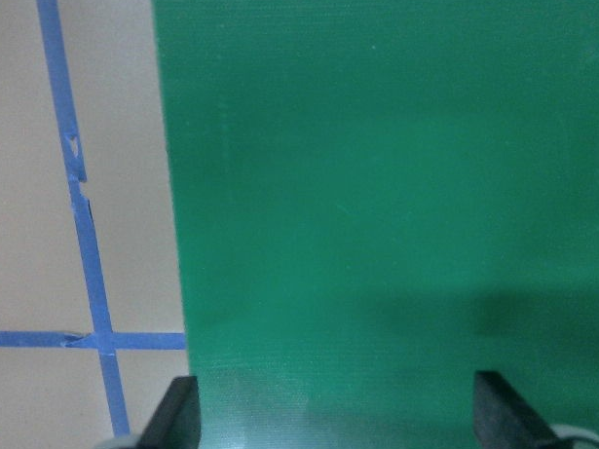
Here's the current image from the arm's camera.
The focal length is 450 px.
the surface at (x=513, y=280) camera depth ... 149mm.
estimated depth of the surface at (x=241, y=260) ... 155mm.
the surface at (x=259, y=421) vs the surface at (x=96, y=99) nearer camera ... The surface at (x=259, y=421).
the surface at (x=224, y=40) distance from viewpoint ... 139mm.
